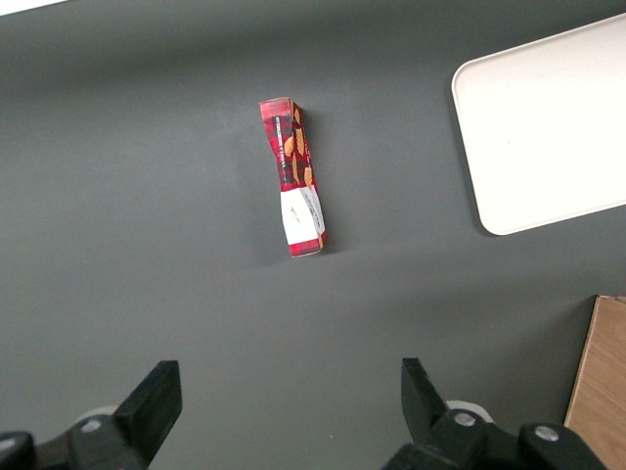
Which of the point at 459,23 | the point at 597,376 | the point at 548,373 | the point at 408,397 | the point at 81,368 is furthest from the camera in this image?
the point at 81,368

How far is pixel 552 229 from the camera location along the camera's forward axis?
0.592 m

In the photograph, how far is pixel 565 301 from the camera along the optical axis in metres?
0.611

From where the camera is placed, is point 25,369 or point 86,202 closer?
point 86,202

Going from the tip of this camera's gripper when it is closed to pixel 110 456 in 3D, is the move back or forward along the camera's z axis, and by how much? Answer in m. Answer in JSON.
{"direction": "back", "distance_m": 0.079}

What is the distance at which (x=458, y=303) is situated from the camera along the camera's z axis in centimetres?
62.3

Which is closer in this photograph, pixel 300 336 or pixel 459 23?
pixel 459 23

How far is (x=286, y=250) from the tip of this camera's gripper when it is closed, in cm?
46.9

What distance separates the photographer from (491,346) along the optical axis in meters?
0.632

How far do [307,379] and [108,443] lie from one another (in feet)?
1.980

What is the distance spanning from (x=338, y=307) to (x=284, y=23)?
1.491 feet

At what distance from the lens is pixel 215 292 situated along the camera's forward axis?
65.0 centimetres

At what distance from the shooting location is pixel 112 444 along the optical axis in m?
0.094

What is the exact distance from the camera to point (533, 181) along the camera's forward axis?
0.581 metres

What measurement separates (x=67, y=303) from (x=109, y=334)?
0.093 meters

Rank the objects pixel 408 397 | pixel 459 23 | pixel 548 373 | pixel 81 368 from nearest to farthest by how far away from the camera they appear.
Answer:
1. pixel 408 397
2. pixel 459 23
3. pixel 548 373
4. pixel 81 368

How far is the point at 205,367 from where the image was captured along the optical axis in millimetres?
675

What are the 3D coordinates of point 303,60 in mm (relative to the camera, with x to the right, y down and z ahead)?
(-18, -275, 578)

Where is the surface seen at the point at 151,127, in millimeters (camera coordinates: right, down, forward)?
(-267, -182, 611)

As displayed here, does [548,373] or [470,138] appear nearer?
[470,138]

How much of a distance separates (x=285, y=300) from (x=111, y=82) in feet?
1.475

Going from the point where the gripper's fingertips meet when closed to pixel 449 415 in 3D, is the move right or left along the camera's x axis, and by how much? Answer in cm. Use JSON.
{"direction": "right", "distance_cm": 5.0}

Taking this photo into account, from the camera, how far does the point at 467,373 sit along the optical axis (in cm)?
64.3

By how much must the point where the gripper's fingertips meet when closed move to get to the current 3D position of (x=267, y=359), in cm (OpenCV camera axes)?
(-7.2, 15.7, 50.1)

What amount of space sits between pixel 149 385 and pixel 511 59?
63.4cm

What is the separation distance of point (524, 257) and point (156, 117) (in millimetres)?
632

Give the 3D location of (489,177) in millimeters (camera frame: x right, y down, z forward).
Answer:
(269, -97, 585)
